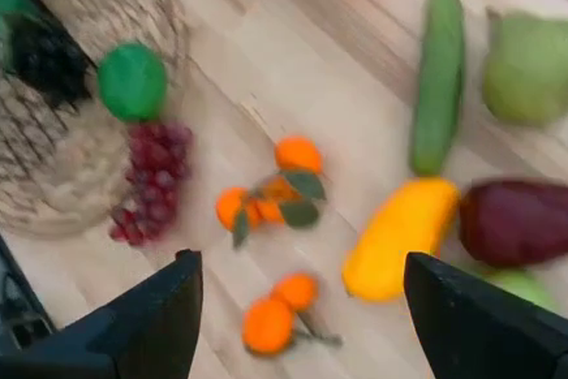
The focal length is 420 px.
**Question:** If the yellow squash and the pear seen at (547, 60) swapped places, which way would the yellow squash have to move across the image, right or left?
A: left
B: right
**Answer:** B: right

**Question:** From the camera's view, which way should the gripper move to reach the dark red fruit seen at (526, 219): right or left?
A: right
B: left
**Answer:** A: right

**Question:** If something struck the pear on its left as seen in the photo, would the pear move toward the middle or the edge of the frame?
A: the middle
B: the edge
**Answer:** B: the edge

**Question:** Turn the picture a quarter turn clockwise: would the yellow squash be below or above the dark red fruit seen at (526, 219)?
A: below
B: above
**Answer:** B: above

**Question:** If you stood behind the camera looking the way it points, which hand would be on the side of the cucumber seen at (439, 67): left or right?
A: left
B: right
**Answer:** B: right

